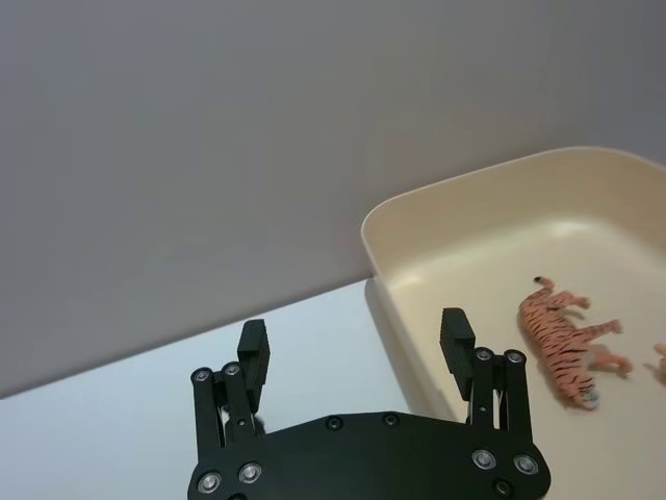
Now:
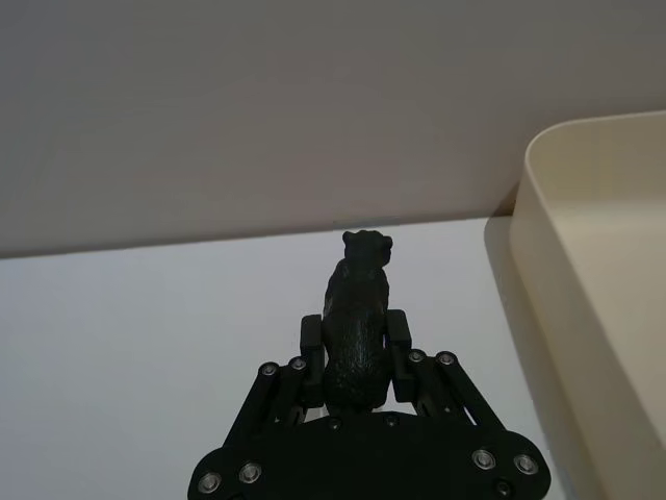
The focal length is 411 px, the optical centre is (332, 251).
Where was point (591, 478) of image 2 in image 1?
hidden
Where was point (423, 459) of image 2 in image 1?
on the gripper
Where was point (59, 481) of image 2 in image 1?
out of view
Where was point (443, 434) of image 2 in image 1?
on the gripper
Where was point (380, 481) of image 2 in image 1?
on the gripper
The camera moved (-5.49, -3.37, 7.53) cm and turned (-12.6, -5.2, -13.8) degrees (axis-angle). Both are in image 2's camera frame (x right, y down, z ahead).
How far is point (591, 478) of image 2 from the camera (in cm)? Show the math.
Same point in image 1: hidden, so can't triangulate
Estimated depth ~ 22.5 cm
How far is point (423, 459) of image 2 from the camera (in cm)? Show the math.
Same point in image 1: it moves with the camera, so can't triangulate
Estimated depth ~ 11.3 cm
